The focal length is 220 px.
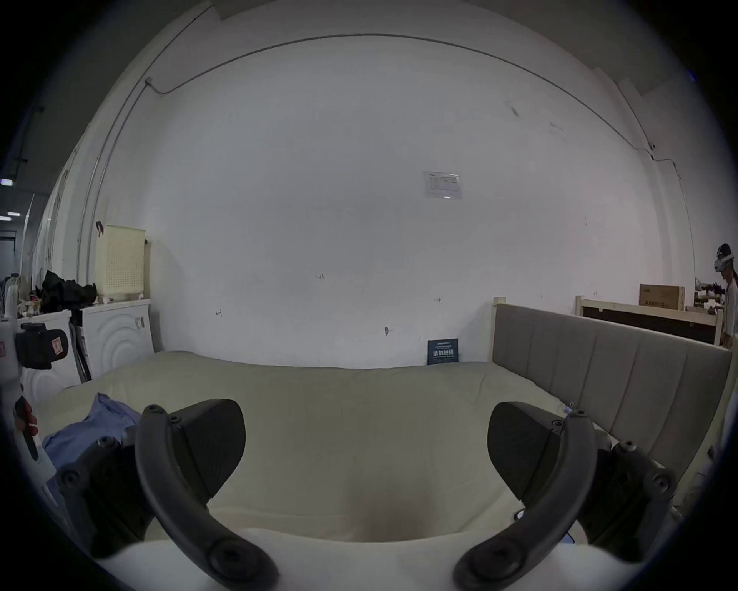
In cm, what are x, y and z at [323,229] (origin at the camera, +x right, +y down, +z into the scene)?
(-24.0, -35.2, 110.4)

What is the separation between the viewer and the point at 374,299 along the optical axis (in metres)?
1.125

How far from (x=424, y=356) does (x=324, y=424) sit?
710 millimetres

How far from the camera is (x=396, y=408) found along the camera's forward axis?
684 mm

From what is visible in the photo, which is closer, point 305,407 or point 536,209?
point 305,407

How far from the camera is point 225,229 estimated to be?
1.092 meters

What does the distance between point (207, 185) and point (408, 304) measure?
149.8 centimetres

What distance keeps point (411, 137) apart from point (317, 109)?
2.096ft

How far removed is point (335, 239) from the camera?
1108 millimetres

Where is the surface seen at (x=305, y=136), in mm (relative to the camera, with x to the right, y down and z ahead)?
(-386, -965, 1064)

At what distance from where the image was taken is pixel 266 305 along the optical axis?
3.662 ft

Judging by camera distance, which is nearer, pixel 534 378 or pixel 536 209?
pixel 534 378

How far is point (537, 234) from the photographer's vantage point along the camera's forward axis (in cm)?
111.2

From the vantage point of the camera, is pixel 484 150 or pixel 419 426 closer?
pixel 419 426

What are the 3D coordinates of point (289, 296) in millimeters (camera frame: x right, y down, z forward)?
(-423, 5, 1116)

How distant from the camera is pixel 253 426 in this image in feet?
1.718

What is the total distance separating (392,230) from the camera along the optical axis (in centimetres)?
111.0

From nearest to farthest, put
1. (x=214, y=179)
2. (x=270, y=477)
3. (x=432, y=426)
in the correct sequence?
(x=270, y=477) < (x=432, y=426) < (x=214, y=179)

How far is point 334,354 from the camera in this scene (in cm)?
113.0

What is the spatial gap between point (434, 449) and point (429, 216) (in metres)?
1.066

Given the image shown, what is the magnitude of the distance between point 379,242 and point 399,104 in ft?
3.213

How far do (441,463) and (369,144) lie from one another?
1.452m

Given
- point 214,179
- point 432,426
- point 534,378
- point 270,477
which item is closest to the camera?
point 270,477
